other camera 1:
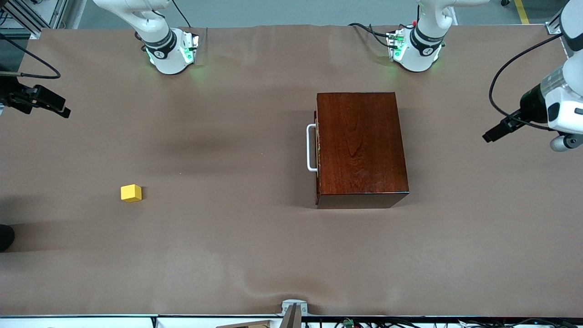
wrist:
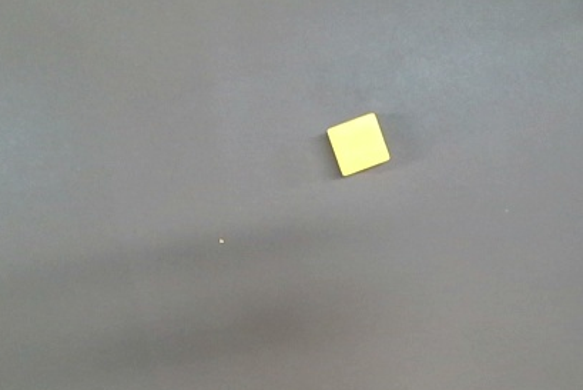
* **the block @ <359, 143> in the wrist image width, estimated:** 5.2cm
